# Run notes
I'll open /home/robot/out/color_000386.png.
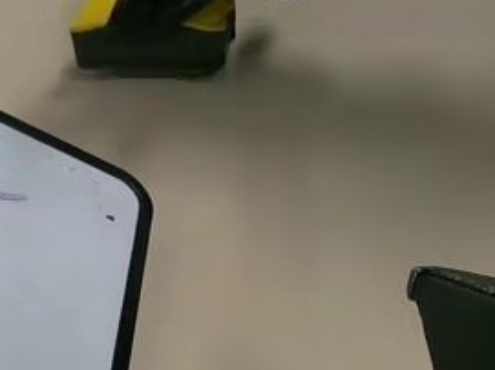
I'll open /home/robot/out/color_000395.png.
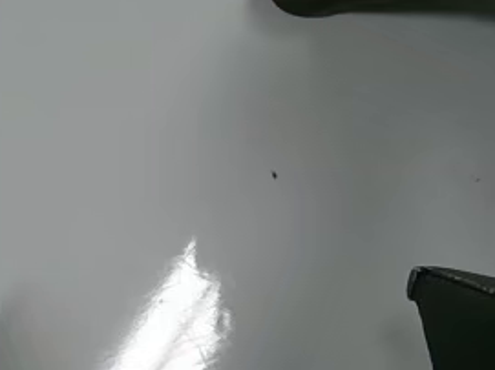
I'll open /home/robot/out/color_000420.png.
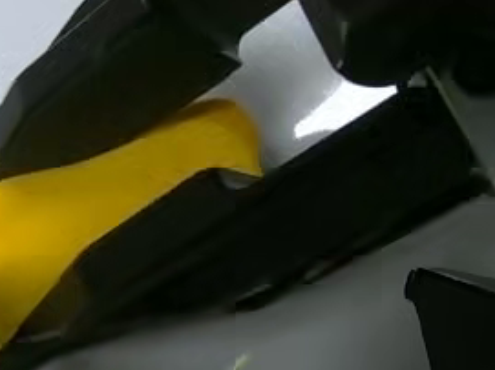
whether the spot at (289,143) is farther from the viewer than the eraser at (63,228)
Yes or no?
yes
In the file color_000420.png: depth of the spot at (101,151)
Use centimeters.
12.2 cm
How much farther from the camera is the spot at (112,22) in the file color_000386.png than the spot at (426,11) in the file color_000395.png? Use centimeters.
12.5 cm
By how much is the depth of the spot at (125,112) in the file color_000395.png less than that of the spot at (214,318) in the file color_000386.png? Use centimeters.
6.3 cm
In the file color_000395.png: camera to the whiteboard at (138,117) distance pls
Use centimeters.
15.9 cm
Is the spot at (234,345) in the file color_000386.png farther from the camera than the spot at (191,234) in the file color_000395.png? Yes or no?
yes
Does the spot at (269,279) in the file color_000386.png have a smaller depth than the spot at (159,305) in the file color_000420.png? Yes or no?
no
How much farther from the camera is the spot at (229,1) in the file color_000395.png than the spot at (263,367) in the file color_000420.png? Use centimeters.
6.6 cm
